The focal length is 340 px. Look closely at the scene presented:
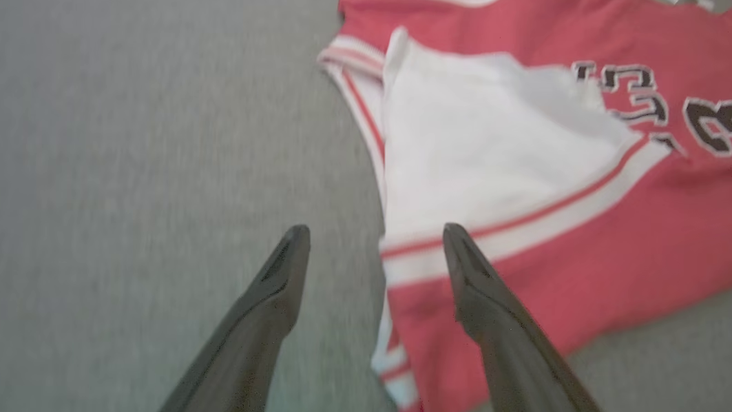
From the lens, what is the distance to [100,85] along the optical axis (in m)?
0.158

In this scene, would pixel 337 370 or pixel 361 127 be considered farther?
pixel 361 127

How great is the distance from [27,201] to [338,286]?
0.407ft

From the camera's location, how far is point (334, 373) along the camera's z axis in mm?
112

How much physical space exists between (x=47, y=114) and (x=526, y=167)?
218mm

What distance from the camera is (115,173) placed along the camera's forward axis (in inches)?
5.33

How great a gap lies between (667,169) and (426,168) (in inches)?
4.92

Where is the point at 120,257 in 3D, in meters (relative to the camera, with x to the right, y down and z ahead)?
(-0.088, 0.018, 0.121)

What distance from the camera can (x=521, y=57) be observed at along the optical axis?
0.195 m

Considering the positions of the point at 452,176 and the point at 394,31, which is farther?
the point at 394,31

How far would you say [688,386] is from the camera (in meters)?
0.126

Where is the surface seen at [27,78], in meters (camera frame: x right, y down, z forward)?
(-0.163, -0.061, 0.157)

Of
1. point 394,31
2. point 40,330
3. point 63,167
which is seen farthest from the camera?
point 394,31

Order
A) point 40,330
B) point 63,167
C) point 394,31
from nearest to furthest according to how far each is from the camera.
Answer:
point 40,330, point 63,167, point 394,31

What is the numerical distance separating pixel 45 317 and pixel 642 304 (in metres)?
0.223

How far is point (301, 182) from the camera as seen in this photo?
0.143 meters

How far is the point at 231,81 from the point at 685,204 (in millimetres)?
236

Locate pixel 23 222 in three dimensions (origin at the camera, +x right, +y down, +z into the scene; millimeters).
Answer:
(-127, 6, 122)

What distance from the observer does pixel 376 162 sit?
0.151 m

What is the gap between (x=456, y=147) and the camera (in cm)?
15.8

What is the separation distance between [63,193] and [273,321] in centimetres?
11.6

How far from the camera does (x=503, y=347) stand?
0.069m

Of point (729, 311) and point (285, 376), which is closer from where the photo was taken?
point (285, 376)
